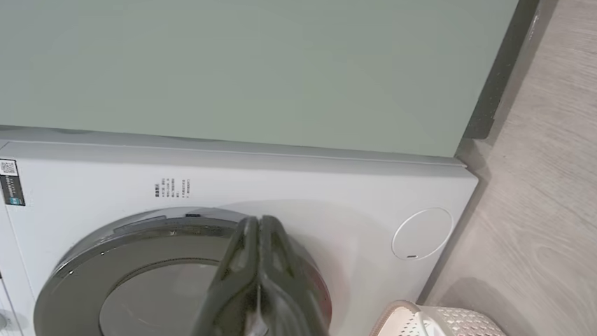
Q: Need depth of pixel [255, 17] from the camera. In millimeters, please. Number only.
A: 420
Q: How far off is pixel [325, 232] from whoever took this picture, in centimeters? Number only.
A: 57.4
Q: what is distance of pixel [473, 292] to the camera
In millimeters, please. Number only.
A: 634
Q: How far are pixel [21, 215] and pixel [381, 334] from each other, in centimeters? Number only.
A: 63.5
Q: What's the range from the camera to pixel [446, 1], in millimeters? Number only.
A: 475
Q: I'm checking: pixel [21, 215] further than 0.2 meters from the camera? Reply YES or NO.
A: YES
